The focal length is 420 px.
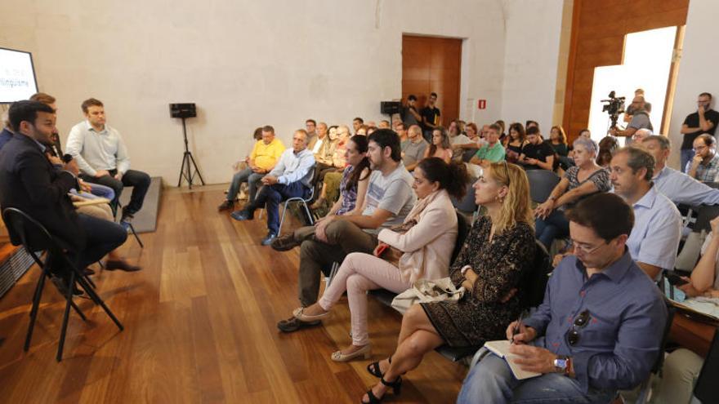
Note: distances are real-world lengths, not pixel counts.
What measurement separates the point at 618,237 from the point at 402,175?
1672 millimetres

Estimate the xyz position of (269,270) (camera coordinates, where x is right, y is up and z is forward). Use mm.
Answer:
(-829, -630, 3852)

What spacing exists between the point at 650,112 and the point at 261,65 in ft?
23.7

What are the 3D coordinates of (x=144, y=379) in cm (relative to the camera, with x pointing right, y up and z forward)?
(-121, -100, 236)

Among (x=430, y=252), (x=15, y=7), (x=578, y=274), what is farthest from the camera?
(x=15, y=7)

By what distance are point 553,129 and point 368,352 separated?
5911 mm

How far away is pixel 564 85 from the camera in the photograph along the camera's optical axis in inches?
359

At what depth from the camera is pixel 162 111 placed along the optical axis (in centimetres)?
767

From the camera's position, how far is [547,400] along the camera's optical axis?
4.91 ft

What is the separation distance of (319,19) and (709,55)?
649 cm

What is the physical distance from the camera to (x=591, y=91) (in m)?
8.67

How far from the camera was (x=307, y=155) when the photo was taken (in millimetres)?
4957

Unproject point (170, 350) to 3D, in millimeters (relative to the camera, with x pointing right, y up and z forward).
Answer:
(-1187, -934, 2635)

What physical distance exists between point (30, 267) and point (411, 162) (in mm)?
4660

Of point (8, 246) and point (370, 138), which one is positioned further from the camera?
point (8, 246)

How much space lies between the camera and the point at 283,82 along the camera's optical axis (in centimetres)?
844

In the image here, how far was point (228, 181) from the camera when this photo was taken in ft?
27.7

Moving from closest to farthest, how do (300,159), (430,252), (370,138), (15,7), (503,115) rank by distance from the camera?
(430,252), (370,138), (300,159), (15,7), (503,115)

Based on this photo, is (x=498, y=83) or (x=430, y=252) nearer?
(x=430, y=252)

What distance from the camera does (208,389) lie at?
2266mm

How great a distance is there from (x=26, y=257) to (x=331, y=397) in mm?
3407

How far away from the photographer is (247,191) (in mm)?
6566

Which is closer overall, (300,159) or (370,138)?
(370,138)
